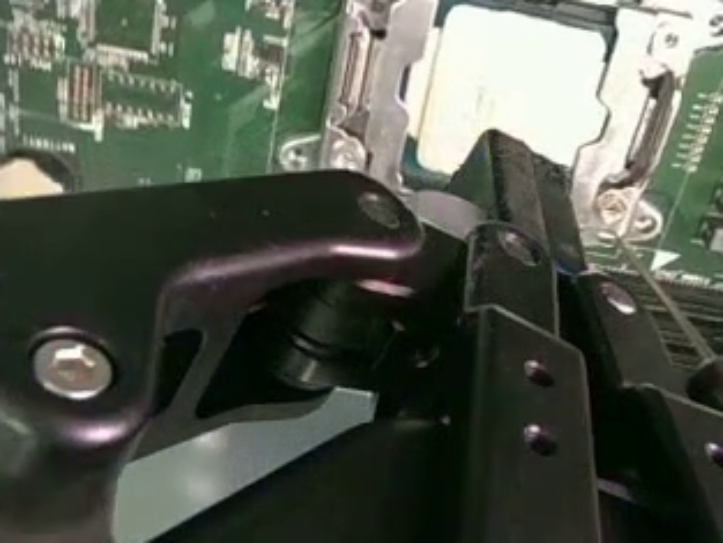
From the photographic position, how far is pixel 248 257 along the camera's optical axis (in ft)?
0.310

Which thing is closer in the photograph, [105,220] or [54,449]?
[54,449]

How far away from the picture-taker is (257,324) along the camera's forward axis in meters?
0.110

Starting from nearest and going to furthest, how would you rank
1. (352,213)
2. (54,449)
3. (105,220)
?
(54,449)
(105,220)
(352,213)

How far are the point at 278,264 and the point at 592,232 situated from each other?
16.3 cm

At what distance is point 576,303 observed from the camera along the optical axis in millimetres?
123

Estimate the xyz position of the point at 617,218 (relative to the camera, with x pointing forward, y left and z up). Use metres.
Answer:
(0.238, -0.068, 0.014)

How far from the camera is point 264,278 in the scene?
97 mm

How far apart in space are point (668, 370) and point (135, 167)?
0.170 metres

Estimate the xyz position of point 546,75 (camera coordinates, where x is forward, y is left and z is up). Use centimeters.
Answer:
(21.7, -4.5, 4.8)

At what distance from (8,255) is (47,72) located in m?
0.168

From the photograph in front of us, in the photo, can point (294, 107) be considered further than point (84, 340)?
Yes

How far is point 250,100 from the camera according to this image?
233 mm

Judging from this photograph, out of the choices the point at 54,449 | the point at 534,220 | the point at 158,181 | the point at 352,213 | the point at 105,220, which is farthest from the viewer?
the point at 158,181

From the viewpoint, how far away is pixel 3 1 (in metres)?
0.224

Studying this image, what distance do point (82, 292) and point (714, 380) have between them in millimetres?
79

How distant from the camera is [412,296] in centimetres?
11.3

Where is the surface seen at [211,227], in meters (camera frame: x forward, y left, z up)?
(0.096, 0.015, 0.005)

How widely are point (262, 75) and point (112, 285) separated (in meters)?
0.156

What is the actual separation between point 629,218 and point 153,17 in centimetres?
13.2

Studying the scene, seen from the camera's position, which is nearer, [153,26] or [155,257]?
[155,257]

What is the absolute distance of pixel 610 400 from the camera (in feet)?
0.343

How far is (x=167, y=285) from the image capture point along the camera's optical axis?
8.5 centimetres
